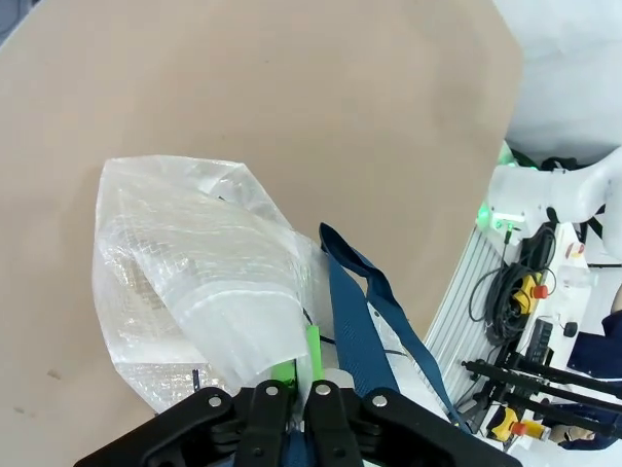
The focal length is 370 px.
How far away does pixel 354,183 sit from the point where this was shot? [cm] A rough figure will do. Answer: ~40 cm
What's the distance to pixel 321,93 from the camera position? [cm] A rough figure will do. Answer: ~37 cm
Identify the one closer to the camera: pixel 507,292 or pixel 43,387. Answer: Pixel 43,387
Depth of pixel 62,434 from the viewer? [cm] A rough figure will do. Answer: ~25 cm
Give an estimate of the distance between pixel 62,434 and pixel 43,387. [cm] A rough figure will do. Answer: ~5 cm
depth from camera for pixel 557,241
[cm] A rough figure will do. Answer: ~84 cm
